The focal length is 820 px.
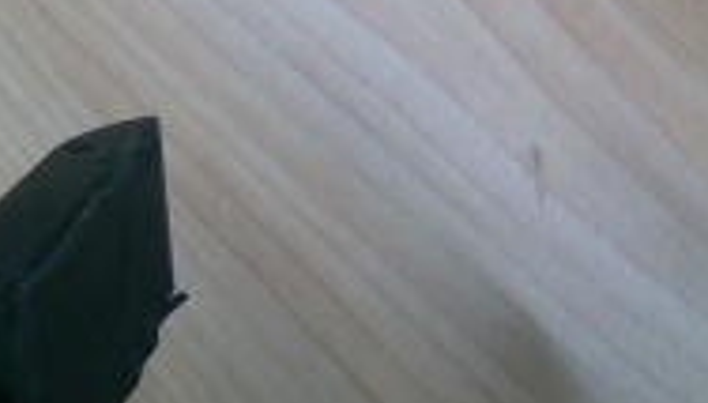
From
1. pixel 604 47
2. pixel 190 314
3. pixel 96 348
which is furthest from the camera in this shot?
pixel 604 47

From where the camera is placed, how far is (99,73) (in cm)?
13.4

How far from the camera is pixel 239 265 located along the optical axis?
12.8 centimetres

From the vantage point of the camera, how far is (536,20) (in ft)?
0.484

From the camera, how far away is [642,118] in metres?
0.144

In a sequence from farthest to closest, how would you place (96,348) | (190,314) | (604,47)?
(604,47)
(190,314)
(96,348)

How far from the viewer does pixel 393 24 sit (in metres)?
0.143

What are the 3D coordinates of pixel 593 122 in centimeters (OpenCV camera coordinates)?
(4.3, -1.4, 14.3)

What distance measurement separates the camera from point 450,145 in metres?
0.138

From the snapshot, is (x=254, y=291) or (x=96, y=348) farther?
(x=254, y=291)

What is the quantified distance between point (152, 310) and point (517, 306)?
0.062m

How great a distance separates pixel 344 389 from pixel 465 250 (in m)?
0.029

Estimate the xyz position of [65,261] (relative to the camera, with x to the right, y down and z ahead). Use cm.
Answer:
(-2.4, 0.5, 7.0)

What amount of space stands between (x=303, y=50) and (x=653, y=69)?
65 mm

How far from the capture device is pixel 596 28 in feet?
0.488

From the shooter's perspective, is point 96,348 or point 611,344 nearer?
point 96,348

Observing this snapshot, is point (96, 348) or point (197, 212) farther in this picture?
point (197, 212)

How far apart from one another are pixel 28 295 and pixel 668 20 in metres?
0.129

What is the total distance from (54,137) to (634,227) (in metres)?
0.096

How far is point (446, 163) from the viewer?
13.7cm

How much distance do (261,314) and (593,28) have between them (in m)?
0.079

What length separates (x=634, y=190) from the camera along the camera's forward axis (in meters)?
0.140

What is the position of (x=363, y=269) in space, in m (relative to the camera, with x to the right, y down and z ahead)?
(0.002, 0.010, 0.130)
